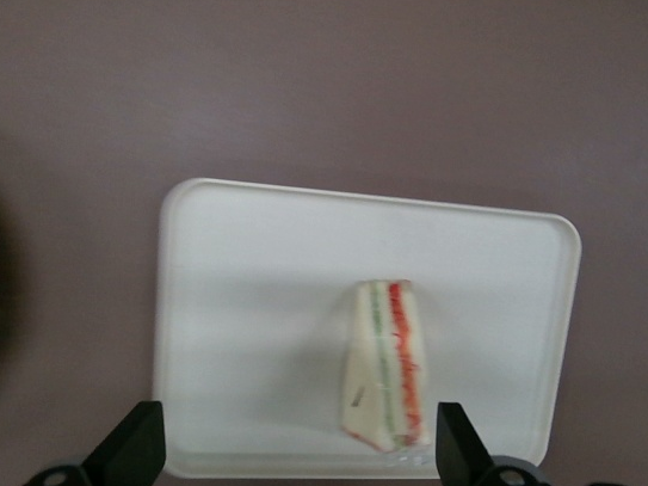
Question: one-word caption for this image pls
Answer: Sandwich

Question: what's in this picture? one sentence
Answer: A wrapped sandwich wedge with red and green filling layers sits on a white rectangular tray on a brownish surface, with two black gripper fingers at the bottom edge.

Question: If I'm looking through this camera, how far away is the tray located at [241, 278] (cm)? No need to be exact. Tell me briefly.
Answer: The tray located at [241, 278] sits about 41 centimeters away.

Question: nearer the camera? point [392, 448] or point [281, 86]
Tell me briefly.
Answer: Point [392, 448] is in front.

